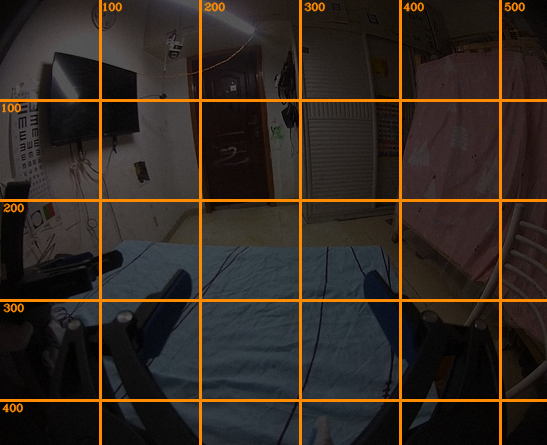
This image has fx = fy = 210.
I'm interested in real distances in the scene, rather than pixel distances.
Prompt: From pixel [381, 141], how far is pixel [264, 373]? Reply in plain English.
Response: Measured in 3D, the distance from pixel [381, 141] to pixel [264, 373] is 2.24 meters.

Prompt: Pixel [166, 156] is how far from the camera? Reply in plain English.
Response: Measured from the camera, pixel [166, 156] is 2.10 meters away.

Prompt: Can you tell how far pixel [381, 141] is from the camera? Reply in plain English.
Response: Pixel [381, 141] appears at a camera distance of 1.89 meters.

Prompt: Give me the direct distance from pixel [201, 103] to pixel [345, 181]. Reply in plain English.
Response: The direct distance between pixel [201, 103] and pixel [345, 181] works out to 1.89 meters.

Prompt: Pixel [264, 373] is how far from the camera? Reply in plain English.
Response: Seen from the camera, pixel [264, 373] lies at a depth of 0.16 meters.

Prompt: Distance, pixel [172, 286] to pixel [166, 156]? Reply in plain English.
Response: The straight-line distance between pixel [172, 286] and pixel [166, 156] is 2.46 meters.

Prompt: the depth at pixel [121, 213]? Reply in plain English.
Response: The camera sees pixel [121, 213] at a depth of 1.27 meters.

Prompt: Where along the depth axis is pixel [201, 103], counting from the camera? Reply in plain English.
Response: Looking through the camera, pixel [201, 103] is about 2.16 meters away.

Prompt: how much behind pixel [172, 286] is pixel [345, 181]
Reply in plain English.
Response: The range offset of pixel [345, 181] beyond pixel [172, 286] is 1.91 meters.

